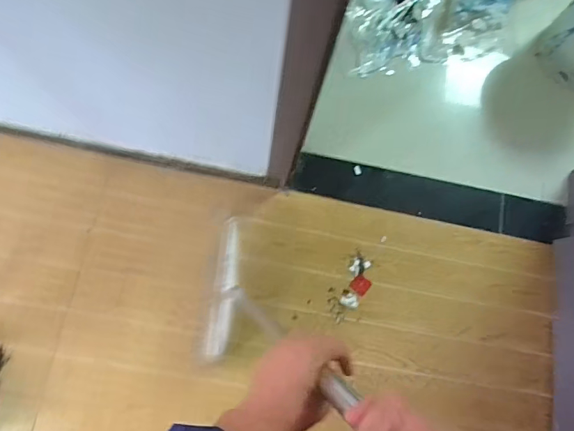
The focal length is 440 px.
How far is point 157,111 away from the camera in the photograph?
103.0cm

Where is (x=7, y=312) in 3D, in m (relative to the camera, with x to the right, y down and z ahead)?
(-0.643, 0.224, 1.034)

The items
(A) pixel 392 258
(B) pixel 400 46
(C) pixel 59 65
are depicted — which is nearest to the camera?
(C) pixel 59 65

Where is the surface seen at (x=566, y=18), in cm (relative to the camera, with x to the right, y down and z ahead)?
(79.9, -56.2, 123.1)

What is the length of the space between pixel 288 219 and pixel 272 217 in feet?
0.142

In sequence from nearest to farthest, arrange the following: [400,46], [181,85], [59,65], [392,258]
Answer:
[59,65] < [181,85] < [392,258] < [400,46]

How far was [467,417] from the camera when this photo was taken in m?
1.080

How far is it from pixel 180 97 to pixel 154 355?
1.967 ft

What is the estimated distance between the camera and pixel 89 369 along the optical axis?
1027 millimetres

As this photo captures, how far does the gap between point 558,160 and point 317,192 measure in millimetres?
658

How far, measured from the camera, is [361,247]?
1159 mm

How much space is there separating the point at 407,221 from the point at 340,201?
0.186 m

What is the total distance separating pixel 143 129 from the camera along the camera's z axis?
1.043 metres

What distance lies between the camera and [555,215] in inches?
43.66

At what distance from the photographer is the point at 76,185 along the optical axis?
1090mm

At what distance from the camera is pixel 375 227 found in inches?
45.54

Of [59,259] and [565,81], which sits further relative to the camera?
[565,81]

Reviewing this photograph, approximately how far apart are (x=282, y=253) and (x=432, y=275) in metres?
0.390

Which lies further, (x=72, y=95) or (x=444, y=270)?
(x=444, y=270)

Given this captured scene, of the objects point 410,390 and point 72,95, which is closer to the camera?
point 72,95

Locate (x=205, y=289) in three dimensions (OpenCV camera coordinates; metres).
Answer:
(-0.192, 0.173, 1.044)

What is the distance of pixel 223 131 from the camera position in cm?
104.3

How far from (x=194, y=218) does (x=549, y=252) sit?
908 millimetres
